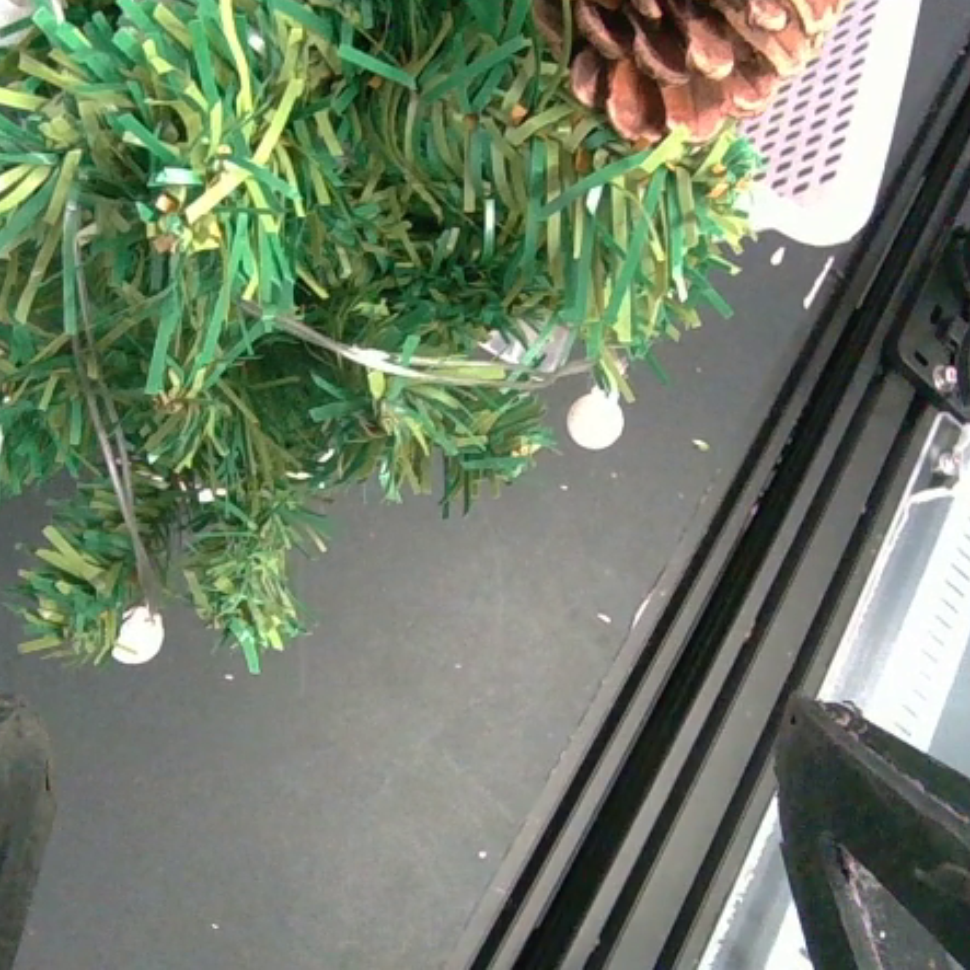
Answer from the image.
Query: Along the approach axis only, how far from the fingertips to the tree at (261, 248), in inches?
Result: The tree at (261, 248): 1.8 inches.
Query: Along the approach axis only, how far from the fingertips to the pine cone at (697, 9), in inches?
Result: The pine cone at (697, 9): 1.9 inches.
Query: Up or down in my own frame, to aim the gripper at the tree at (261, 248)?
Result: Move the gripper up.
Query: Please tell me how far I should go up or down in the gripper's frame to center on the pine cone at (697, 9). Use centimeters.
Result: You'd move 7.5 centimeters up.
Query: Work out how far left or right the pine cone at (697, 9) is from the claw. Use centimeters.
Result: Approximately 3.4 centimeters to the right.
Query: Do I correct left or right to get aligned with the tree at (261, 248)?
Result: left
